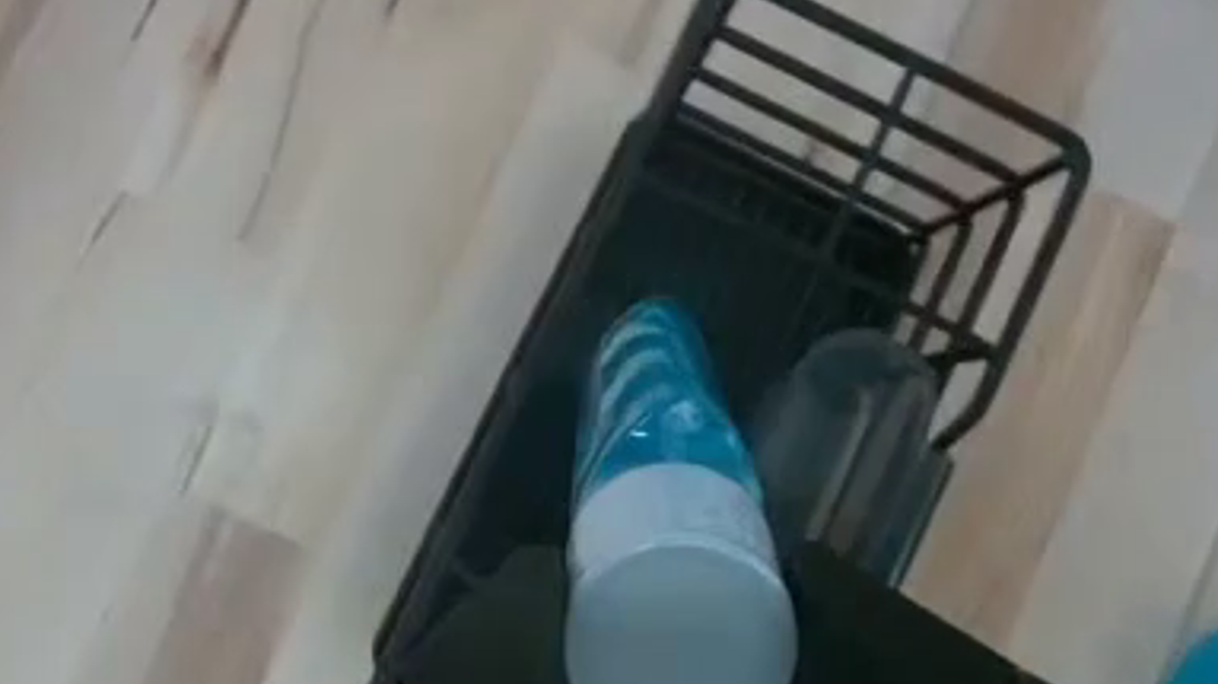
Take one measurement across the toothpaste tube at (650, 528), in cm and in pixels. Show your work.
True size: about 2.0 cm
Endpoints: (570, 528), (768, 528)
Apparent size = 768 - 570 = 198 px
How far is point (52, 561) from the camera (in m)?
0.26
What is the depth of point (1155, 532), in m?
0.28
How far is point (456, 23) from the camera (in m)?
0.27
